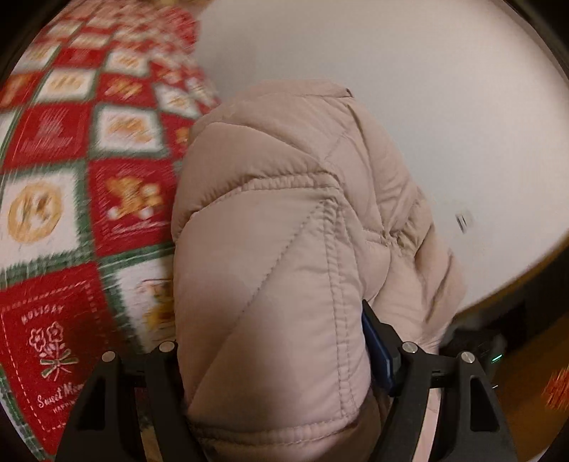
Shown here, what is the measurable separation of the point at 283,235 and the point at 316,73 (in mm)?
1257

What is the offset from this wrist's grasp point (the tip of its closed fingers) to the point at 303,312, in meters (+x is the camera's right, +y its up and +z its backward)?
(0.006, 0.013, 0.064)

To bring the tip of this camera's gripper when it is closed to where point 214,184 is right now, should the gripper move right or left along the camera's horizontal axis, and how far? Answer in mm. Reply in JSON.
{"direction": "left", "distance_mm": 31}

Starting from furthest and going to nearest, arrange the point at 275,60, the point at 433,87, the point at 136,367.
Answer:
the point at 275,60
the point at 433,87
the point at 136,367

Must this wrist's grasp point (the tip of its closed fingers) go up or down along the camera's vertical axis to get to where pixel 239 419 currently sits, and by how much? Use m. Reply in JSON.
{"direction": "down", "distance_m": 0.019}

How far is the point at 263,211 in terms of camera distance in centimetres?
8.0

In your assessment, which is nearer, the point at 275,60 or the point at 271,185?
the point at 271,185

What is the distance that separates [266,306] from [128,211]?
144 millimetres

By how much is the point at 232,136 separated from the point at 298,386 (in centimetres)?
10.3

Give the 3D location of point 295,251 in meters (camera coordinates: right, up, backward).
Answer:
(0.003, -0.003, -0.075)

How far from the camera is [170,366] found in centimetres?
6.4

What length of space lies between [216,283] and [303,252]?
0.104ft

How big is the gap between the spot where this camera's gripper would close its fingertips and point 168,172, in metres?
0.168

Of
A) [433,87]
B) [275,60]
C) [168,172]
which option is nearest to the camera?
[168,172]

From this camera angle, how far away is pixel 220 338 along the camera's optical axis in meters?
0.063

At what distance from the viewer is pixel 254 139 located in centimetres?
8.8

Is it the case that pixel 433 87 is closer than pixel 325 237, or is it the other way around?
pixel 325 237

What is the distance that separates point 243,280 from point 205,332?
0.072 ft

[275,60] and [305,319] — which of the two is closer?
[305,319]

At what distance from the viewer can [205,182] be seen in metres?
0.093

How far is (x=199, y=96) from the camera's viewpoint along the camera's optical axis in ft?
1.066

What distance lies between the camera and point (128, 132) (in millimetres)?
159

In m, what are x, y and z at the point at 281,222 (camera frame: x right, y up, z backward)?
(-0.002, 0.008, -0.079)

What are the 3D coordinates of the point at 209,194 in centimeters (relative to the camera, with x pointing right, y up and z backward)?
(-3.4, 2.1, -9.1)

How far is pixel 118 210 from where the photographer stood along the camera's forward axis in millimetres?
129

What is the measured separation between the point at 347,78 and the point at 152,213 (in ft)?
3.791

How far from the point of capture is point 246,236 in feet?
0.247
